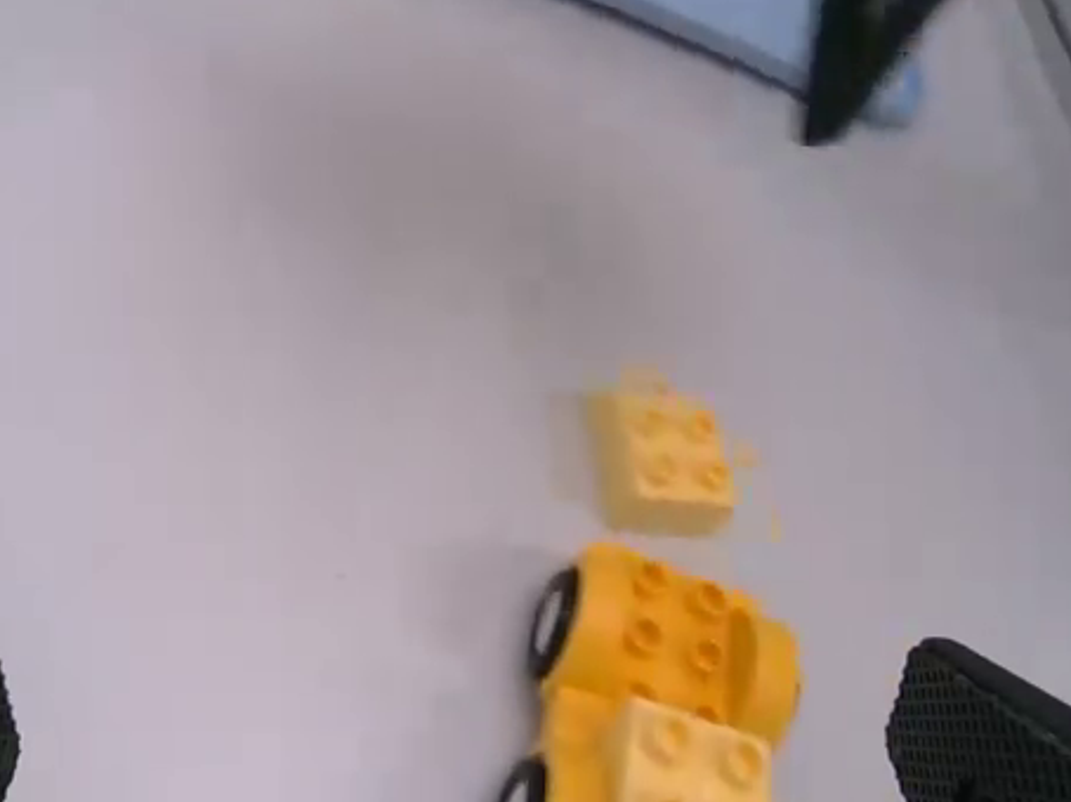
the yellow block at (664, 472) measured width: 3.6cm
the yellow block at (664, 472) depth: 25.4cm
